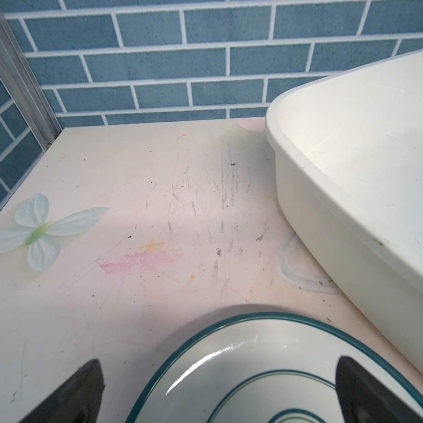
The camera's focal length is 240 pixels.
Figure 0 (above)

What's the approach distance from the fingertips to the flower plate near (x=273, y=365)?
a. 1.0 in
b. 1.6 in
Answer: b. 1.6 in
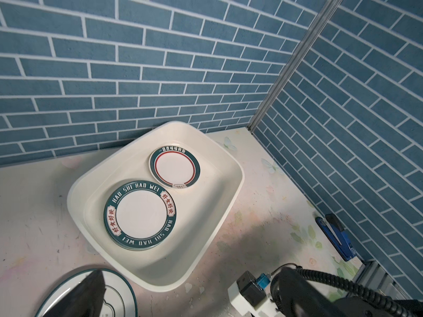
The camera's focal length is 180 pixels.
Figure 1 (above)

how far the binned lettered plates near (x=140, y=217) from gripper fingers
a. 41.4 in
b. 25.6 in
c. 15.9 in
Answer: c. 15.9 in
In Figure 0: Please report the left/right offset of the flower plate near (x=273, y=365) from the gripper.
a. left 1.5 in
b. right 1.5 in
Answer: b. right 1.5 in
